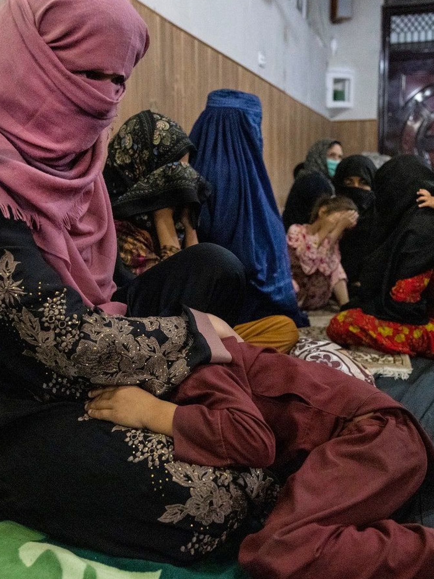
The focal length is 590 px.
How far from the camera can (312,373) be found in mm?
1096

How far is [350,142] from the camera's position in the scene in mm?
6332

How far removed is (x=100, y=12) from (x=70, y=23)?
0.20 feet

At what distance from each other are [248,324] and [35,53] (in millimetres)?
956

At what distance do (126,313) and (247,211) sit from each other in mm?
833

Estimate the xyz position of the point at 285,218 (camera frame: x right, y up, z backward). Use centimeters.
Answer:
(38, 39, -325)

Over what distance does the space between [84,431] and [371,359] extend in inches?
48.0

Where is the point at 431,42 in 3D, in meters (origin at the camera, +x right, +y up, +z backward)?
(2.17, 2.51, -5.95)

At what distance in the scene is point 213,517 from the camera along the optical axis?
927mm

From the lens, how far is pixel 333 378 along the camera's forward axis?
1098 mm

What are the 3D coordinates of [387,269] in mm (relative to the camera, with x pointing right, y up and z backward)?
(602, 71, -2076)

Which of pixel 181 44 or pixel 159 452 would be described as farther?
pixel 181 44

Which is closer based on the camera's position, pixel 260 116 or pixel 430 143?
pixel 260 116

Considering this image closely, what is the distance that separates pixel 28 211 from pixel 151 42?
161 centimetres

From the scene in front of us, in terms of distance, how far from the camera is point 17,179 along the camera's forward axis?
3.09 feet

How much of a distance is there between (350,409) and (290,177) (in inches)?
156

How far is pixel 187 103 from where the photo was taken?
2.72 m

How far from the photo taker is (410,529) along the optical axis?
2.91ft

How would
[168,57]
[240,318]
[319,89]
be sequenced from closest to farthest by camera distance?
[240,318] → [168,57] → [319,89]

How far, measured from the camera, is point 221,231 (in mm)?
1941

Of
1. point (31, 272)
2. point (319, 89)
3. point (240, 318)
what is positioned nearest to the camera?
point (31, 272)

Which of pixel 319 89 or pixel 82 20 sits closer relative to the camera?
pixel 82 20

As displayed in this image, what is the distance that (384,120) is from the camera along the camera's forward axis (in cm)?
617
